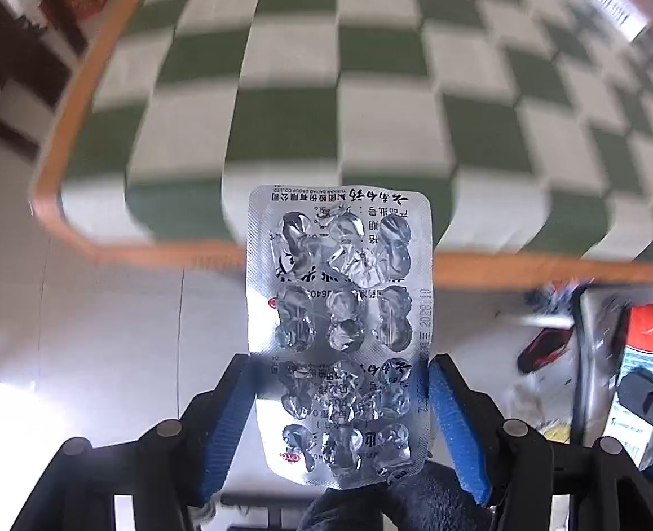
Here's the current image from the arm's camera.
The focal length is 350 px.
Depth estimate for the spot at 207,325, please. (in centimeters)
It's about 91.2 cm away.
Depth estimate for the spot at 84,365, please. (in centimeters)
It's about 87.2 cm away.
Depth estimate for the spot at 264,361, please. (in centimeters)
It's about 11.5 cm away.
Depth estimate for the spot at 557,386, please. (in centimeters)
It's about 86.4 cm away.
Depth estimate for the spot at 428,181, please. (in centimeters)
It's about 22.2 cm away.
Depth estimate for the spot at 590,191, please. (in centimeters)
It's about 22.3 cm away.
